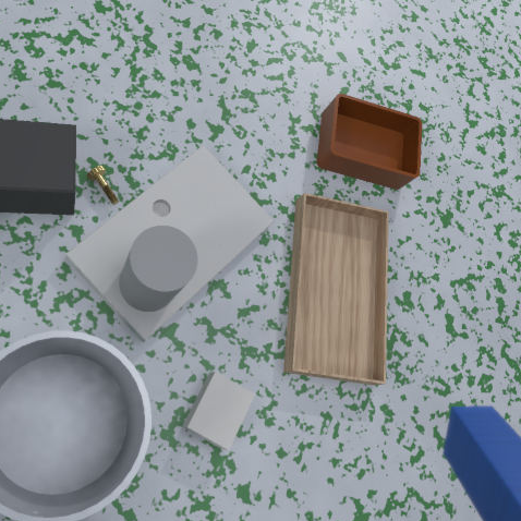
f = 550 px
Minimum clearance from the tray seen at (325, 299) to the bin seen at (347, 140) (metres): 0.027
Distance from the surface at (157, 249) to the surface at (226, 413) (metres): 0.110
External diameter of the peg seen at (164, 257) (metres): 0.035
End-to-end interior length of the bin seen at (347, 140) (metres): 0.065
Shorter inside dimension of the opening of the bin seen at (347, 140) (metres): 0.045
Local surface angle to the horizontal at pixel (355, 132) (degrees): 0
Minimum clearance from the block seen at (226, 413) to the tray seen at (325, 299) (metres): 0.029
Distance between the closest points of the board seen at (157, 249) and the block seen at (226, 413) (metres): 0.042
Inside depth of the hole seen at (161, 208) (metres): 0.005
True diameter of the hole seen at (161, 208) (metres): 0.012
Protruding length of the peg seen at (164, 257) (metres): 0.058
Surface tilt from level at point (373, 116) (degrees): 90
